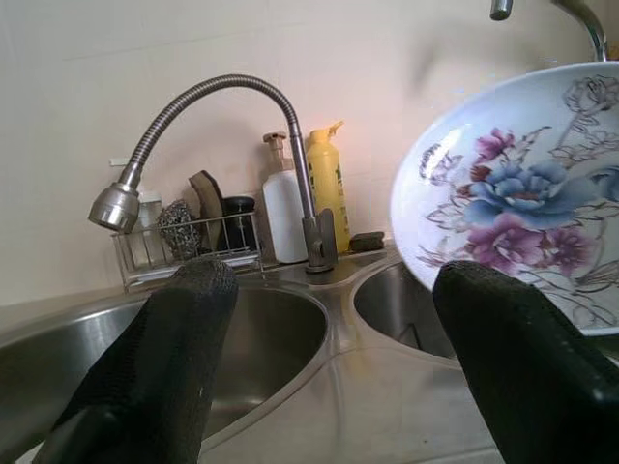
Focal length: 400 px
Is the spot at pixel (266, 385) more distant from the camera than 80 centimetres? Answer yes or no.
No
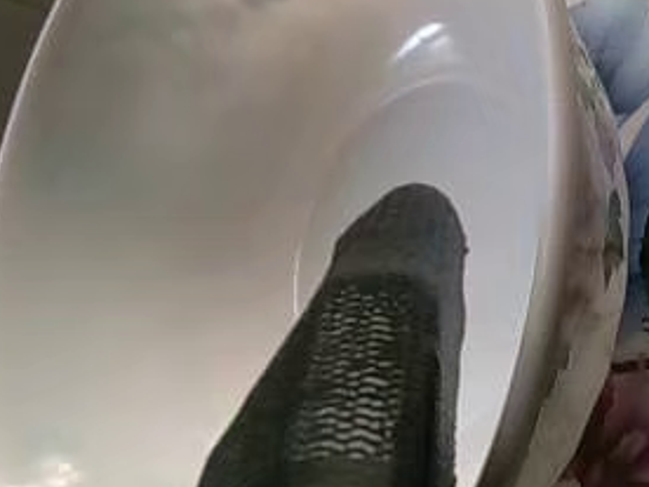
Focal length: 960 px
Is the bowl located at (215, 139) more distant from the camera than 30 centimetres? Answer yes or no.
No
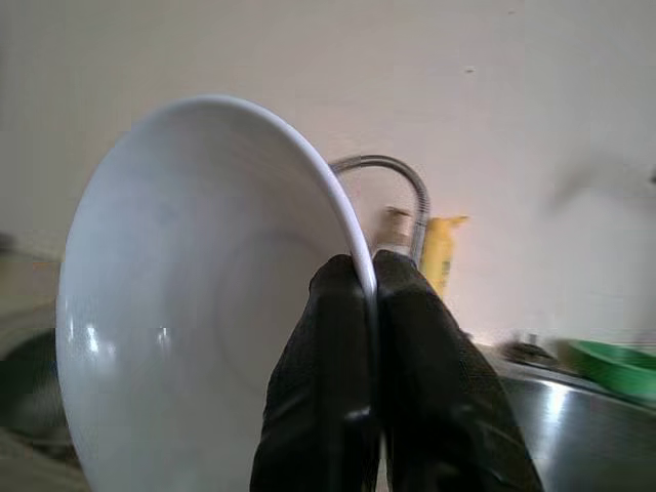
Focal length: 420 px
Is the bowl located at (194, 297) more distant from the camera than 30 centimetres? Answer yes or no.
No
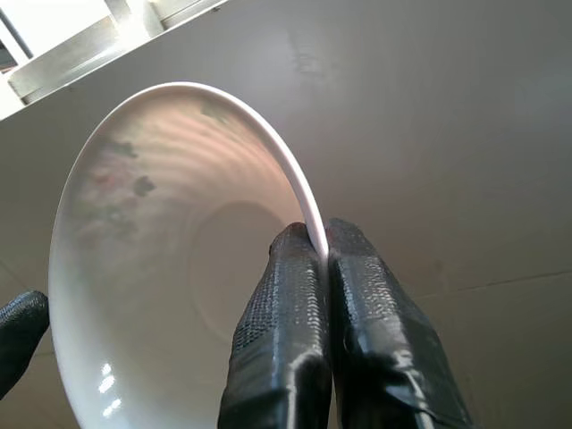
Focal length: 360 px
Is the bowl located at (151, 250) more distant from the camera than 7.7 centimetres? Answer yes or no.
Yes
